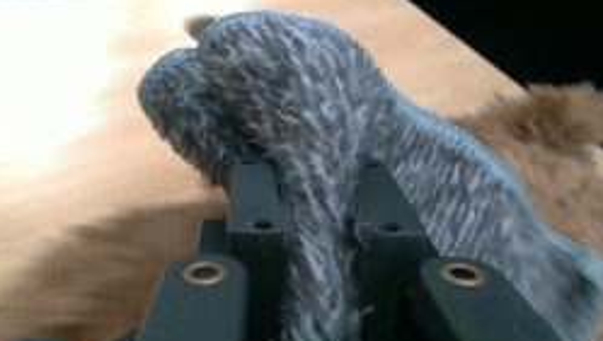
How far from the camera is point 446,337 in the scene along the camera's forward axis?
0.07 m

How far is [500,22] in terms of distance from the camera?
126.9 centimetres

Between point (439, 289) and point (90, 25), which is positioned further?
point (90, 25)

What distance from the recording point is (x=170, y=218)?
28.2cm

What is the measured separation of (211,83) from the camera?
0.12m

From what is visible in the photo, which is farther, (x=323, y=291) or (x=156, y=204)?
(x=156, y=204)

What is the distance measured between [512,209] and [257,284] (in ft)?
0.24

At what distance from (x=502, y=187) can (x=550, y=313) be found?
0.03m

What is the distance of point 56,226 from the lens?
25.8 centimetres

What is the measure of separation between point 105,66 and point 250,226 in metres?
0.31

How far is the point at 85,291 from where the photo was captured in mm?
238

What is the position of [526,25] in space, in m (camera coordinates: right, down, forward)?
(0.498, -0.321, 1.215)

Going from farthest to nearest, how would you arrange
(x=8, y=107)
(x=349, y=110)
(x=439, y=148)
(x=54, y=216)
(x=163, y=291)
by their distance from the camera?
(x=8, y=107) → (x=54, y=216) → (x=439, y=148) → (x=349, y=110) → (x=163, y=291)

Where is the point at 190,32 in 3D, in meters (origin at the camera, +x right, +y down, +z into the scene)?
(-0.089, -0.109, 0.420)

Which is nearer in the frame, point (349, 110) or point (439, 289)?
point (439, 289)

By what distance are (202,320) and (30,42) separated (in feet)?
1.16

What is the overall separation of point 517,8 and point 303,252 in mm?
1289

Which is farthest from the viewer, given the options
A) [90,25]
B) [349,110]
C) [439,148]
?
[90,25]

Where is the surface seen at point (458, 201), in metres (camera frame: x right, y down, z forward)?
(0.038, 0.008, 0.129)

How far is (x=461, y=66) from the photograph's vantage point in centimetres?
50.9

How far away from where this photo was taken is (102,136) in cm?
31.2

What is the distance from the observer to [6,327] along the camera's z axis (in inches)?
8.44

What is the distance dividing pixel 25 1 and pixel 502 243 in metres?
0.39
